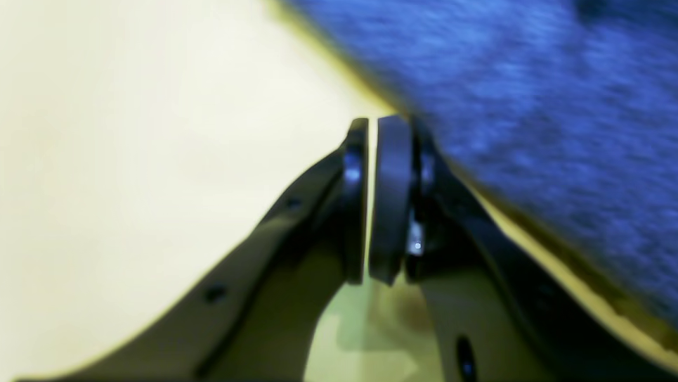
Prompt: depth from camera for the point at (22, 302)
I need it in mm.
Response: Around 141 millimetres.

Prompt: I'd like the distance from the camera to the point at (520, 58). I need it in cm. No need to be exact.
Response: Around 13 centimetres.

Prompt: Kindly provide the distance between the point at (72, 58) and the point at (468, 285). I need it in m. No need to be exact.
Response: Around 0.15 metres.

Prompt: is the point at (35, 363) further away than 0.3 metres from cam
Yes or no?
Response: No.

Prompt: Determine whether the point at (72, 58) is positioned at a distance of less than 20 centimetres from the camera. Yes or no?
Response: Yes.

